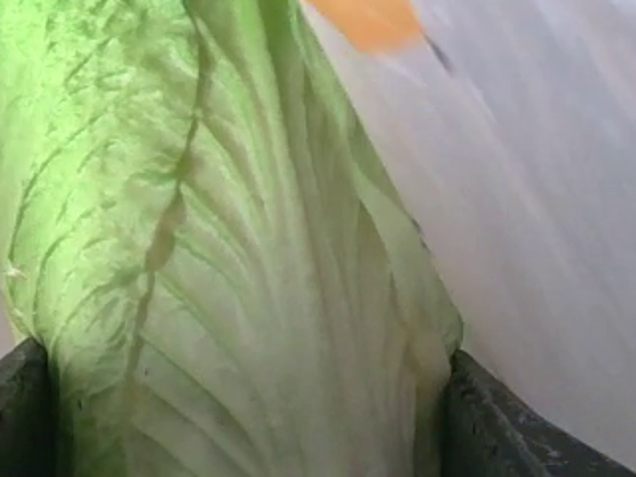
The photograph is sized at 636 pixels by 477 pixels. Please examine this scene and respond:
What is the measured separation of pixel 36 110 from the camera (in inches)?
4.95

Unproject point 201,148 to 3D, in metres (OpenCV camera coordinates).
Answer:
(-0.016, -0.012, 0.120)

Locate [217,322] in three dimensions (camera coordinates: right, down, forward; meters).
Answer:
(-0.014, 0.011, 0.115)

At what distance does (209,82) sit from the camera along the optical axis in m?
0.12

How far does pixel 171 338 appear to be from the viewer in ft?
0.38

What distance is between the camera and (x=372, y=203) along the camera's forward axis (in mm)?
126

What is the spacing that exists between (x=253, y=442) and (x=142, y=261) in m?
0.03

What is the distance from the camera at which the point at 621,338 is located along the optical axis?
29.3cm

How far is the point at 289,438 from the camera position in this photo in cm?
11.3

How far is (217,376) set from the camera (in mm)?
114

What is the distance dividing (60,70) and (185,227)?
0.101 feet

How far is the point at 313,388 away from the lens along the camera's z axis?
11.5cm

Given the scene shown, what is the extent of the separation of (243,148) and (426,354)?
4.0cm

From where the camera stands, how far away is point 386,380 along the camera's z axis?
0.397ft

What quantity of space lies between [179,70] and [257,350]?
0.04m

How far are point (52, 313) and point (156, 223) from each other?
0.068 feet

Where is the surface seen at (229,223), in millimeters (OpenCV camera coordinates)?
(-12, -2, 118)
